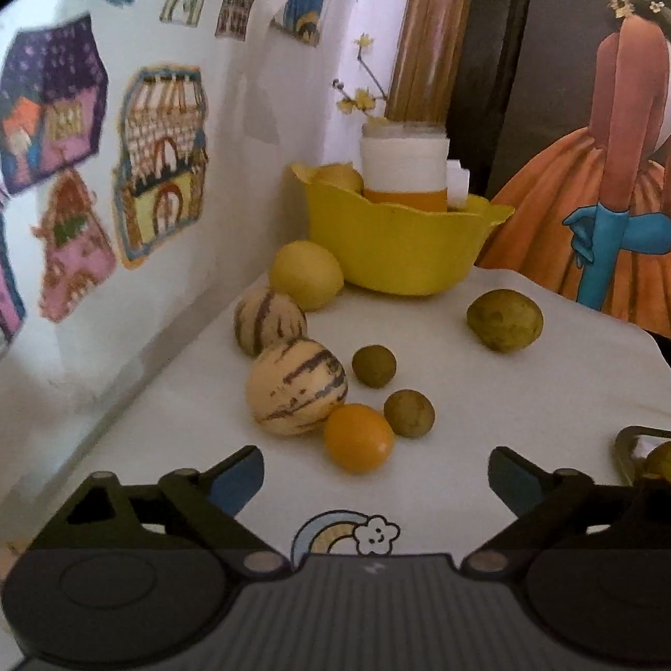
I'd like the distance from the camera to the orange dress. [centimetres] Digits only. -> 54.4
I'd like the distance from the camera to the yellow bowl. [centimetres] Digits only. -> 30.4
I'd like the distance from the camera to the small orange. [centimetres] Digits only. -> 17.9
I'd like the distance from the camera to the brown round fruit at (408, 411). [centimetres] Digits only. -> 20.9
Jaw opening for the small orange (centimetres)? Digits only. -> 3.2
